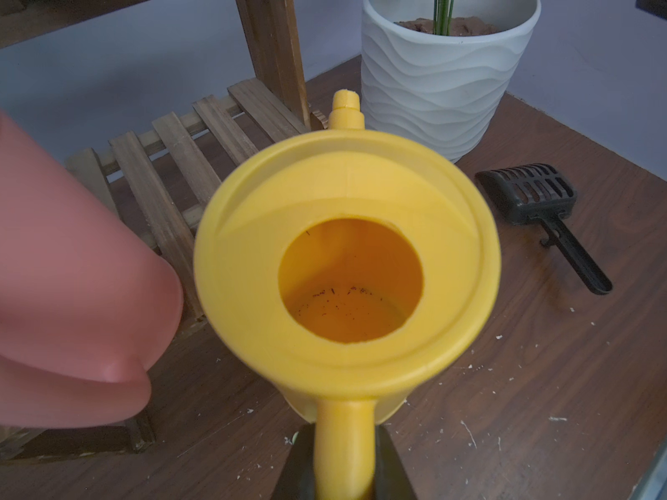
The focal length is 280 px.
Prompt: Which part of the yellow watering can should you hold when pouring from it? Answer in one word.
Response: Handle

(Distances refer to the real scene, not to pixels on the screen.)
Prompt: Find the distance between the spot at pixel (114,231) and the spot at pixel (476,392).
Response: 0.341m

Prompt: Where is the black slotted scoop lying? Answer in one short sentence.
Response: It is on the brown floor, next to the white plant pot.

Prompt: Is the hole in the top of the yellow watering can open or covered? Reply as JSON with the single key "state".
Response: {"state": "open"}

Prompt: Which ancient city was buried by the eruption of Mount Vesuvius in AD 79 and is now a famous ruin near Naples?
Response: Pompeii

